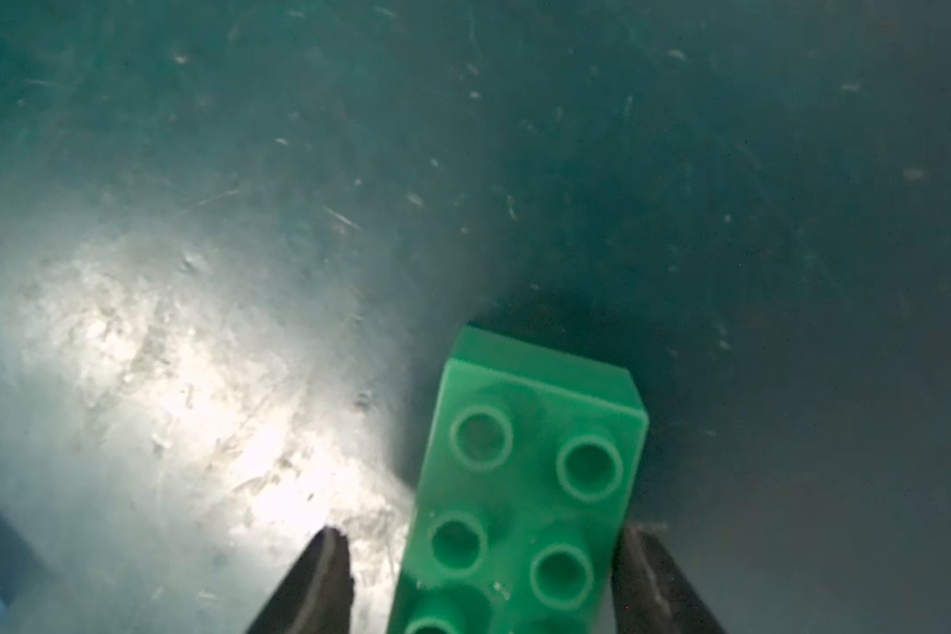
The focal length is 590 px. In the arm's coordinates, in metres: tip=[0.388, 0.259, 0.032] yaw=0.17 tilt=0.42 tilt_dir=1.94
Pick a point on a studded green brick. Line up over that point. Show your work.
Studded green brick: at (541, 442)
Going straight down, the gripper lands at: (461, 569)
Error right in the image ≈ 0.012 m
Error up in the image ≈ 0.022 m
Image right, in the arm's axes = (cos(yaw), sin(yaw)) = (cos(0.17), sin(0.17)) = (0.986, 0.169)
Image up, in the arm's axes = (-sin(yaw), cos(yaw)) = (-0.169, 0.986)
Move = error right * image right + error up * image up = 0.012 * (0.986, 0.169) + 0.022 * (-0.169, 0.986) = (0.008, 0.024) m
Target = tip + move = (0.388, 0.259) + (0.008, 0.024) = (0.396, 0.283) m
Length of the move = sqrt(0.008^2 + 0.024^2) = 0.025 m
Lined up before moving (within 0.02 m)? 0.025 >= 0.02, so no
